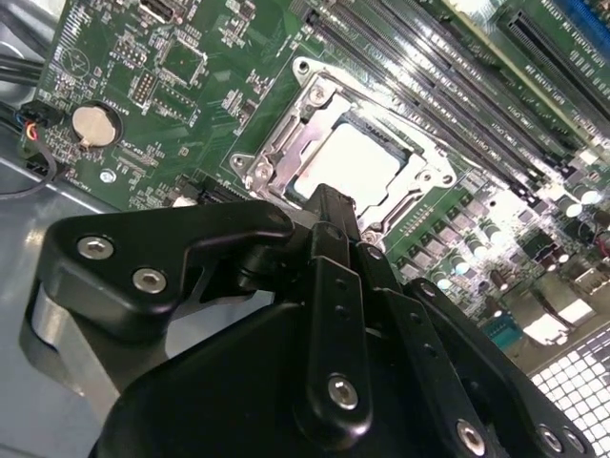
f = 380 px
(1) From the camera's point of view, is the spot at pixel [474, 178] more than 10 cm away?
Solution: yes
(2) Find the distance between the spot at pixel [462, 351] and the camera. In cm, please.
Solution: It's 10 cm away.
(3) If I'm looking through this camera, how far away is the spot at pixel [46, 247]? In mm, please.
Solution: Estimated at 68 mm.
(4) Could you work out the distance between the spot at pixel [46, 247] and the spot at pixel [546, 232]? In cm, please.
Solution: I'd say 24 cm.
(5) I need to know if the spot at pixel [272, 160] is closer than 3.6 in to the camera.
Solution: no
